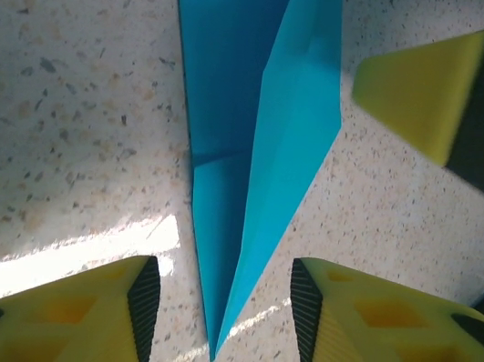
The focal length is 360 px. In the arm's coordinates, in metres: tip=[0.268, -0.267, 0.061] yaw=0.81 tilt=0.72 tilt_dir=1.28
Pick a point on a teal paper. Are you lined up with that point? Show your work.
Teal paper: pixel (262, 61)
Going straight down, the gripper lands at: (143, 216)
Offset right in the picture ≈ 0.056 m
Offset up in the picture ≈ 0.057 m
Picture right, in the arm's axes = (cos(yaw), sin(yaw)) = (cos(0.81), sin(0.81)) = (0.689, 0.724)
Picture up, in the arm's axes = (-sin(yaw), cos(yaw)) = (-0.724, 0.689)
Move = offset right * picture right + offset up * picture up = 0.056 * (0.689, 0.724) + 0.057 * (-0.724, 0.689) = (-0.003, 0.080) m
Goal = tip + move = (0.268, -0.267) + (-0.003, 0.080) = (0.265, -0.187) m
Length of the move = sqrt((-0.003)^2 + 0.080^2) = 0.080 m
Lined up (within 0.02 m)? 0.080 >= 0.02, so no
